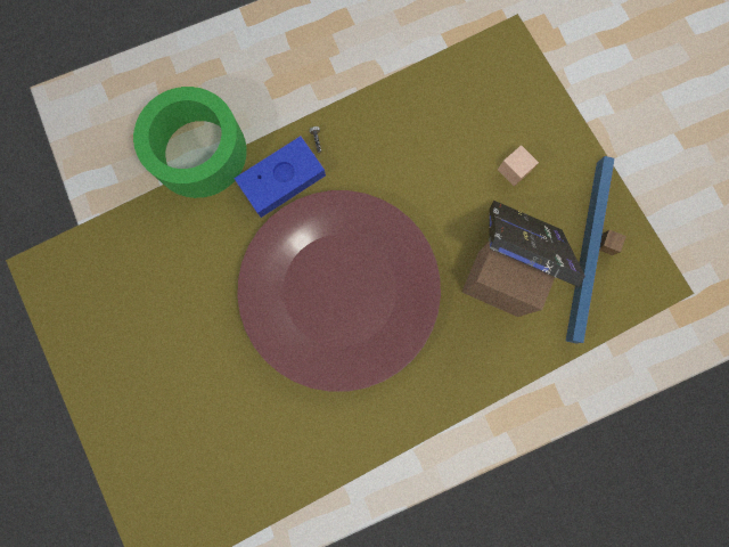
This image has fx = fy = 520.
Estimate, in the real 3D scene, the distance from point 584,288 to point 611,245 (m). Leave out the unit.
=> 0.056
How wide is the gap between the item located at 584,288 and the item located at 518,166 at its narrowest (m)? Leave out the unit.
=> 0.070
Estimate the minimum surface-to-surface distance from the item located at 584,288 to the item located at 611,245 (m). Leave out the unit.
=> 0.005
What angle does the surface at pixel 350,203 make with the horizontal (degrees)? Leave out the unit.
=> 16
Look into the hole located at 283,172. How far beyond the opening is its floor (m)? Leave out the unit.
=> 0.007
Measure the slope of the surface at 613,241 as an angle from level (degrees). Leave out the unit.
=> 2
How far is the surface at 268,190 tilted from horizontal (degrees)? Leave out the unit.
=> 0
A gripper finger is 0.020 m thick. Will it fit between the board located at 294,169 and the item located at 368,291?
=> nope
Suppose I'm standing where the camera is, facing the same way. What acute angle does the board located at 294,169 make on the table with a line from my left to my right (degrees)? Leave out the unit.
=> 34
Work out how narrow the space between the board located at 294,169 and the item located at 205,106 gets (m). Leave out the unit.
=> 0.005
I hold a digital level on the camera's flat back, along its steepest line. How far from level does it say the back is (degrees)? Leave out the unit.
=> 10
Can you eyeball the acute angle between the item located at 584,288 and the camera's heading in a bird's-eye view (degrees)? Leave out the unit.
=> 13
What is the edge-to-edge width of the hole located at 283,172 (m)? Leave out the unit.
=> 0.024
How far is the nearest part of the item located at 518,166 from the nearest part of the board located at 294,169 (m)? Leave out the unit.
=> 0.194
